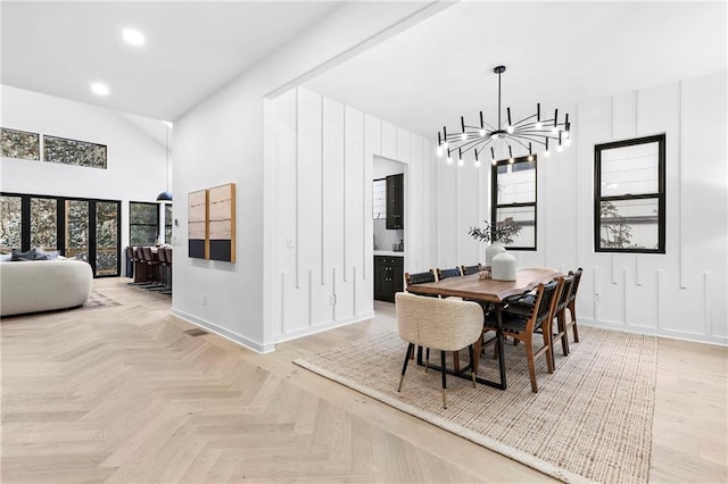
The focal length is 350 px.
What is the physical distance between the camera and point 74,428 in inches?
80.9

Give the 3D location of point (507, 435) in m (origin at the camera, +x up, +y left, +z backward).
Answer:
(-1.11, -0.82, -1.99)

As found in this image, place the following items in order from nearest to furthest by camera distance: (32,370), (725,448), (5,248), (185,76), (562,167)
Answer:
(725,448)
(32,370)
(185,76)
(562,167)
(5,248)

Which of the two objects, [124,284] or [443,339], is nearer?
[443,339]

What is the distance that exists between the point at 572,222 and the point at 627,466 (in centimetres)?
354

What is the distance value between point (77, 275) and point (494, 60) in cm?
633

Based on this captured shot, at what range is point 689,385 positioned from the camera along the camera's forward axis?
2.66 m

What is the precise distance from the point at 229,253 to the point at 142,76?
2.05 meters

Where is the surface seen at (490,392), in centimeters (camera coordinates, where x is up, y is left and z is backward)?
(-109, -92, -254)

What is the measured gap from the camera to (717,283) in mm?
3725

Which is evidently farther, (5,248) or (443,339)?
(5,248)

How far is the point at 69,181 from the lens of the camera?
8.61 meters

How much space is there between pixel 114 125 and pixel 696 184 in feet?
39.4

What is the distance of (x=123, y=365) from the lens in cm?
307

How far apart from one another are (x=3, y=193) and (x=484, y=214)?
33.3 ft

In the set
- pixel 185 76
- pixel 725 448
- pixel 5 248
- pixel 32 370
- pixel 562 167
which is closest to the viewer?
pixel 725 448

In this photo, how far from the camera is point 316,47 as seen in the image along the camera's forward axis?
2.80m

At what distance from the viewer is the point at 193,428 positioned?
2.07 m

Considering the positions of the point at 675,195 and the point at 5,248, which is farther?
the point at 5,248

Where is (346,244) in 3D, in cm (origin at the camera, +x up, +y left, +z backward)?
(-4, 23, -458)

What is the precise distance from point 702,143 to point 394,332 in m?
3.97

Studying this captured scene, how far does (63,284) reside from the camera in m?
5.12

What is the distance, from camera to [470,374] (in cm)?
283
